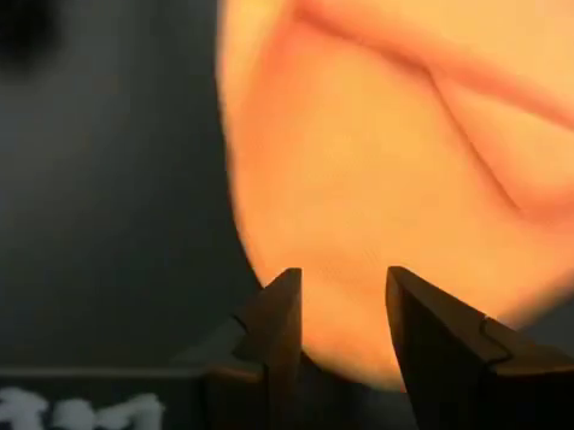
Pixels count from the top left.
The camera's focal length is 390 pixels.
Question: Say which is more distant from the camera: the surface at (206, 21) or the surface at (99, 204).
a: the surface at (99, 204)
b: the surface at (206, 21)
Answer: b

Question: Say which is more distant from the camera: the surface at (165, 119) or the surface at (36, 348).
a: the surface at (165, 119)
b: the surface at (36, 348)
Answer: a

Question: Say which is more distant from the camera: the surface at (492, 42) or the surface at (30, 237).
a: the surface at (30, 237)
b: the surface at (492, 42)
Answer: b

